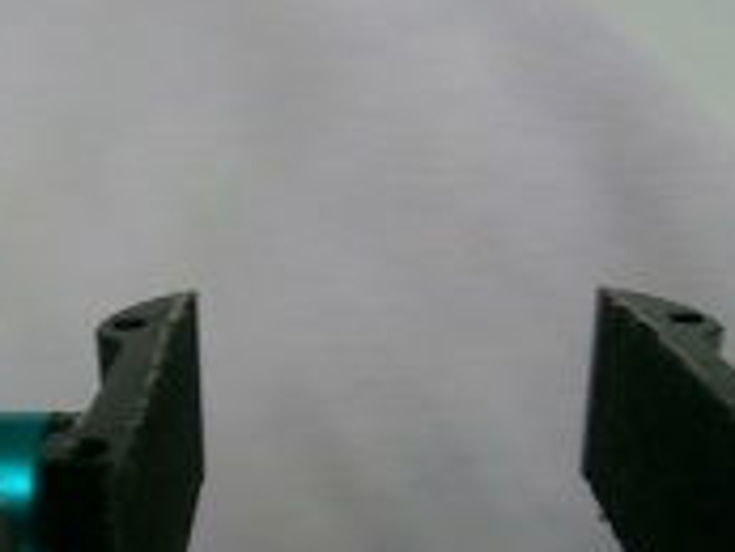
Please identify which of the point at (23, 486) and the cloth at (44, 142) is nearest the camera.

point at (23, 486)

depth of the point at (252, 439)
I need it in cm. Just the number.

15.5

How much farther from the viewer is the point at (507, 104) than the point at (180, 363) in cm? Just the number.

9.7

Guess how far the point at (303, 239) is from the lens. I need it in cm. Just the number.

17.6

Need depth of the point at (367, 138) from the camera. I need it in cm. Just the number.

18.8

